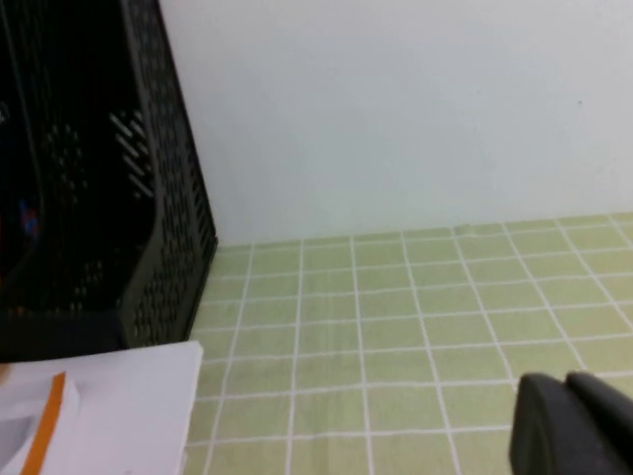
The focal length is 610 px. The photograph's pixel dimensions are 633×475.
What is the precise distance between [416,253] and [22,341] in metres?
0.34

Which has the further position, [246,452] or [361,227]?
[361,227]

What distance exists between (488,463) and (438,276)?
194 mm

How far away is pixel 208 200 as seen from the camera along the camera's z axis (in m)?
0.58

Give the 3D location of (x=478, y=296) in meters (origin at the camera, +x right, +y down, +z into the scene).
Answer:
(0.128, 0.047, 0.488)

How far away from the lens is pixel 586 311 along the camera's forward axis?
0.46 meters

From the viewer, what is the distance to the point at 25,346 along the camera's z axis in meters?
0.33

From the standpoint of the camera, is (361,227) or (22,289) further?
(361,227)

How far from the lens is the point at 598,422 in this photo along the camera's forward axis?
92 millimetres

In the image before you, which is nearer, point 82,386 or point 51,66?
point 82,386

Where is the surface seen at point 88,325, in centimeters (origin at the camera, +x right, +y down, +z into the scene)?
(-12.1, 4.7, 32.7)

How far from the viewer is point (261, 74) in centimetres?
52.0

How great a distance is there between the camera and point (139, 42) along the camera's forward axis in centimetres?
43.3

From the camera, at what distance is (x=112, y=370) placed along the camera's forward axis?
12.44 inches

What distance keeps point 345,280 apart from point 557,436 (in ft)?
1.44

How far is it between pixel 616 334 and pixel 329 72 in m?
0.30

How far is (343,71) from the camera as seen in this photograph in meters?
0.52

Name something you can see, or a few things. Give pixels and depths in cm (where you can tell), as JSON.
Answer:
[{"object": "holder", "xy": [146, 198]}, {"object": "flat book", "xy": [95, 421], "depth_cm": 28.8}]
